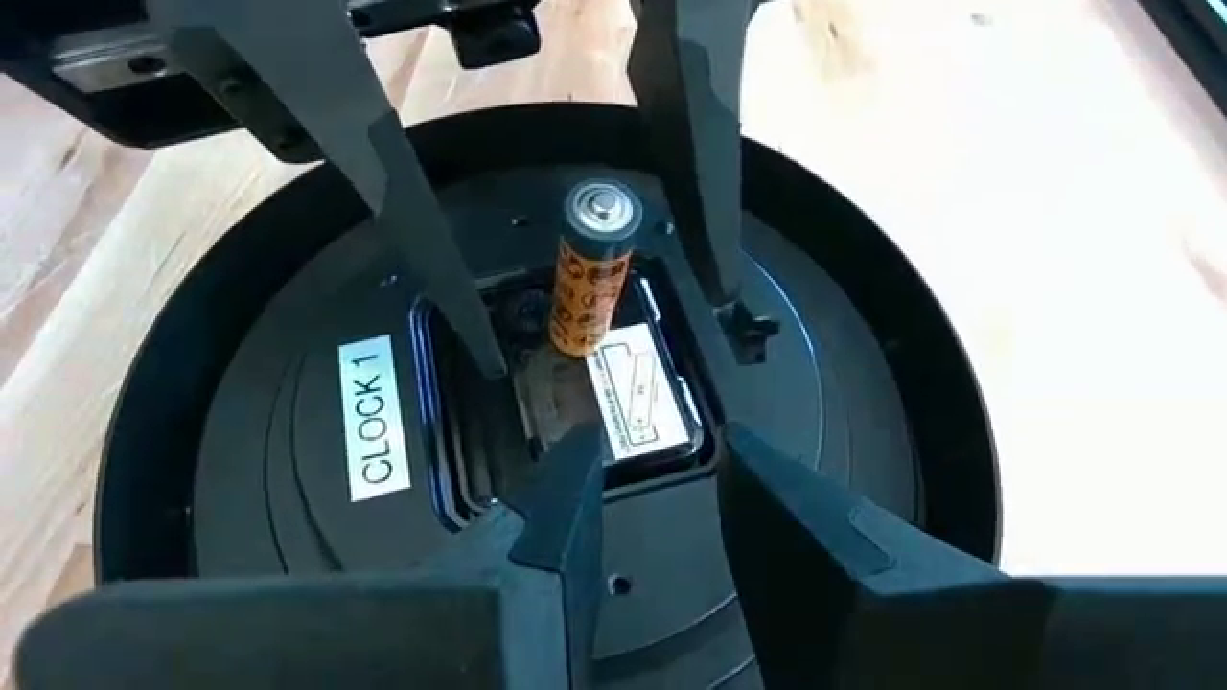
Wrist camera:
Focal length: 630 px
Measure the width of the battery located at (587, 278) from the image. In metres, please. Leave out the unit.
0.014

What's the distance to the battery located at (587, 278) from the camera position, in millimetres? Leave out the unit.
123

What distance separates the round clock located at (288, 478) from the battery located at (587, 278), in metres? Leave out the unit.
0.082

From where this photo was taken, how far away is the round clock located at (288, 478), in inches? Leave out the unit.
5.5

